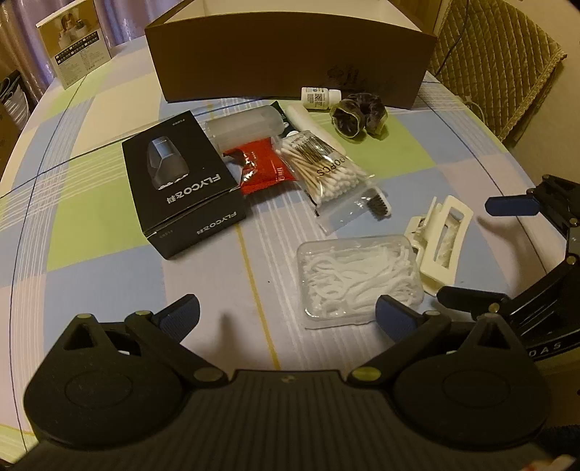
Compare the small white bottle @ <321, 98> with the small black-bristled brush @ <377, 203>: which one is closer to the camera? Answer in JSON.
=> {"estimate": "small black-bristled brush"}
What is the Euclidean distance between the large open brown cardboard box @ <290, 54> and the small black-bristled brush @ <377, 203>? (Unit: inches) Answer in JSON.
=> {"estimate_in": 7.6}
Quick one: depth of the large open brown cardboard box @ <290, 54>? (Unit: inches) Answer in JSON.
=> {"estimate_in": 10.2}
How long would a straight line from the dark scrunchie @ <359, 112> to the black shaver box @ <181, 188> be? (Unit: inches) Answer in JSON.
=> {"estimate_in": 7.5}
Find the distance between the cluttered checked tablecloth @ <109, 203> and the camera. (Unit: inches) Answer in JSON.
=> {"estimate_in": 9.4}
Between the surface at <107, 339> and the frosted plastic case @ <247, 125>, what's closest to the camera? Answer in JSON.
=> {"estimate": "surface at <107, 339>"}
